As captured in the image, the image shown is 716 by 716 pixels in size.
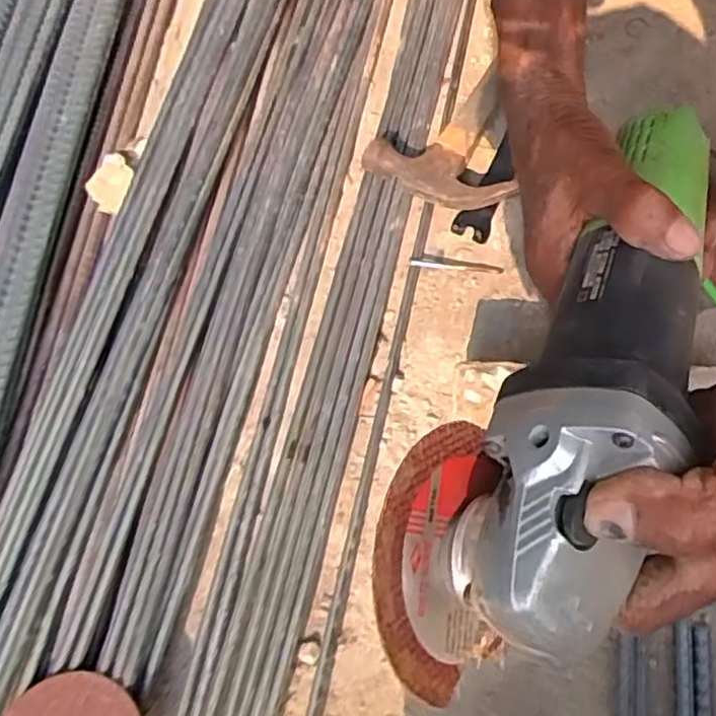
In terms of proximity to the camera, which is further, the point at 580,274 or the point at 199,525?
the point at 199,525

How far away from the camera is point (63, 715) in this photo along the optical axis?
558 millimetres

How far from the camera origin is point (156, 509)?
1.869ft

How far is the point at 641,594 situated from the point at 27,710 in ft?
1.460

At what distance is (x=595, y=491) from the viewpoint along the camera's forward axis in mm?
226

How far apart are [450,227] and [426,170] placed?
0.056 meters

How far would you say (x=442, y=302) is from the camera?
0.560m

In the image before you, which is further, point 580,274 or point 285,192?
point 285,192

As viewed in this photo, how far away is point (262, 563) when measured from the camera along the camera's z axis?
558 millimetres

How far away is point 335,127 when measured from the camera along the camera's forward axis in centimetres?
60.3

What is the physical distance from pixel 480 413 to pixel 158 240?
0.309m

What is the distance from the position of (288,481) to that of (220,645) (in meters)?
0.110

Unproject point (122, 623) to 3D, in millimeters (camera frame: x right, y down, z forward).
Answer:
(-143, 163, 562)

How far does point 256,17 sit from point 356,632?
517 millimetres

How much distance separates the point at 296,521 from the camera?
553mm

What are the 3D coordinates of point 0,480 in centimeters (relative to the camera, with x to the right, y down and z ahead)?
(-24.1, 7.2, 60.0)

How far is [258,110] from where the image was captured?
0.618 m

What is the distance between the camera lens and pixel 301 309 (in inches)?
23.20

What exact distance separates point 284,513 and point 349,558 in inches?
2.22

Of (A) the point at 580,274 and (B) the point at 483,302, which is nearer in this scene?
(A) the point at 580,274

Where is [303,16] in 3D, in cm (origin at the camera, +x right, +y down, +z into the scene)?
(-5.3, -32.7, 62.9)
